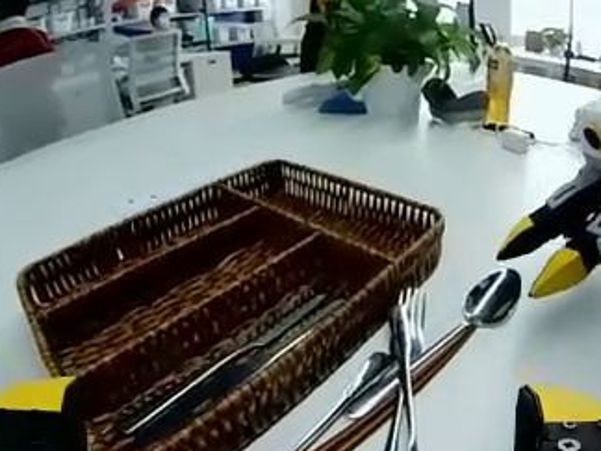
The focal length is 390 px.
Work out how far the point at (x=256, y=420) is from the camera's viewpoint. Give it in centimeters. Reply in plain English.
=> Along the camera's viewing axis, the point at (x=256, y=420) is 23.9 centimeters out.
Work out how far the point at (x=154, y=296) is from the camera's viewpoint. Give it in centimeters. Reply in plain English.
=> Along the camera's viewing axis, the point at (x=154, y=296) is 35.6 centimeters out.
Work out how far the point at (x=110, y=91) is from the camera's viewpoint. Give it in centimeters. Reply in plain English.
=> Along the camera's viewing axis, the point at (x=110, y=91) is 106.2 centimeters out.
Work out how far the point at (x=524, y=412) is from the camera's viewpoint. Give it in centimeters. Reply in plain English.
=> Along the camera's viewing axis, the point at (x=524, y=412) is 9.2 centimeters out.
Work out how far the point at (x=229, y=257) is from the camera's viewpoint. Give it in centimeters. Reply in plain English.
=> Along the camera's viewing axis, the point at (x=229, y=257) is 41.2 centimeters out.
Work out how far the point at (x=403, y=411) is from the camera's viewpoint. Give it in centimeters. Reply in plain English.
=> Along the camera's viewing axis, the point at (x=403, y=411) is 26.2 centimeters out.
